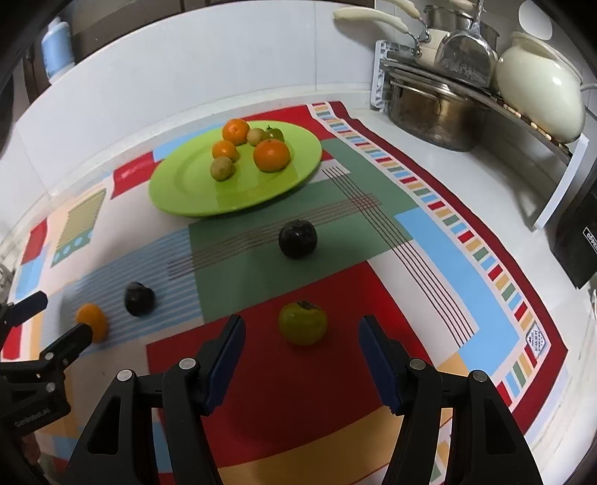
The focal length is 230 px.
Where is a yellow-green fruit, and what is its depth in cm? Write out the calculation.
Position in the image: (303, 323)
Edge pixels: (278, 323), (327, 323)
Apparent size = 327 − 278 = 49 px
Physical size ≈ 2.9 cm
Depth = focal length × physical size ÷ apparent size = 230 × 2.9 ÷ 49 = 13.6 cm
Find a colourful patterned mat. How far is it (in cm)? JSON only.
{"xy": [429, 231], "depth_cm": 19.5}
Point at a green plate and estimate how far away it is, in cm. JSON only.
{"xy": [168, 202], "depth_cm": 20.8}
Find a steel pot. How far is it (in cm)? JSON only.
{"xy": [437, 108], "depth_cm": 26.1}
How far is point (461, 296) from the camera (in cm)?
15.3
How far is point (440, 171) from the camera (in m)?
0.262
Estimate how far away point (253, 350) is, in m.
0.138
